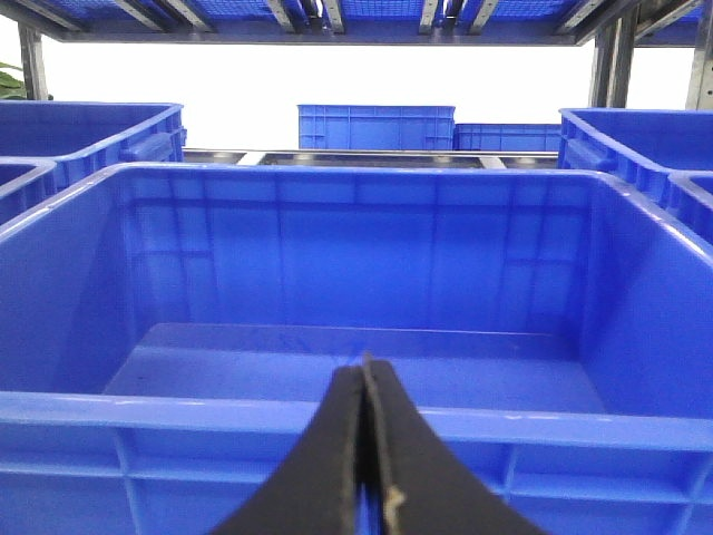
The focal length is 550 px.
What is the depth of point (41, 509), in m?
0.214
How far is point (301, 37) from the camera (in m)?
2.032
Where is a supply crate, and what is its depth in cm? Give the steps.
Pixel: (328, 127)
Opposite edges: (300, 127), (452, 128)
Size in pixels = sqrt((452 - 300)**2 + (128 - 127)**2) = 152 px
Actual size ~ 41.7 cm
Depth = focal length * actual size / size in pixels = 550 * 41.7 / 152 = 150.9 cm
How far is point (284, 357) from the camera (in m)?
0.490
